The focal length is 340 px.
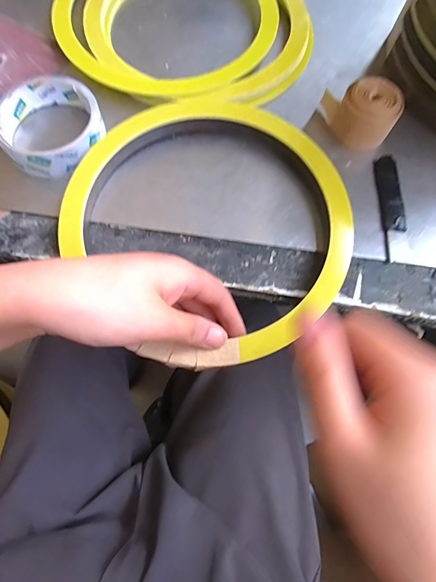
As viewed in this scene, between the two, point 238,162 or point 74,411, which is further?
point 74,411

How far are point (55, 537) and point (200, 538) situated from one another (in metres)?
0.148

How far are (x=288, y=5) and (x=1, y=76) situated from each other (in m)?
0.302

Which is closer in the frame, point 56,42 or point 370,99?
point 370,99

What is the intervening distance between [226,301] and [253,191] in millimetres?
111

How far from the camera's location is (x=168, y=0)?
0.372 metres

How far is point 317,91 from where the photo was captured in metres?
0.335

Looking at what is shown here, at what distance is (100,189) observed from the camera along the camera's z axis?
0.290 metres

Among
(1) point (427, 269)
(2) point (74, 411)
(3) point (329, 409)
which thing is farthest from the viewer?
(2) point (74, 411)

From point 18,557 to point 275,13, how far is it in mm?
599

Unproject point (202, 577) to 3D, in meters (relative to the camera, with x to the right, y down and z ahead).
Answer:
(-0.014, 0.258, 0.306)

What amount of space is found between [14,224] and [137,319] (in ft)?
0.557

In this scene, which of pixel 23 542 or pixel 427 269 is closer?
pixel 427 269

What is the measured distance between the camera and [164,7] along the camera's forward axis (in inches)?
14.51

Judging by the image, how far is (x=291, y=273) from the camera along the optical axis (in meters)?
0.274

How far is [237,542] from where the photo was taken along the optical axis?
34.6 cm

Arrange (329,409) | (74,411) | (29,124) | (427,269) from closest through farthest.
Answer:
1. (329,409)
2. (427,269)
3. (29,124)
4. (74,411)

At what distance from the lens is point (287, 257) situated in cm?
27.8

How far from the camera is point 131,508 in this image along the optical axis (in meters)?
0.379

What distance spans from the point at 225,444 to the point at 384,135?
369 millimetres

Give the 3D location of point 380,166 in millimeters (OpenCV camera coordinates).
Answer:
(148, -113, 309)

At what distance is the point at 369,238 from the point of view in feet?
0.932

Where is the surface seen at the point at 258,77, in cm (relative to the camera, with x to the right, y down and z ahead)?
(3.9, -20.6, 32.9)
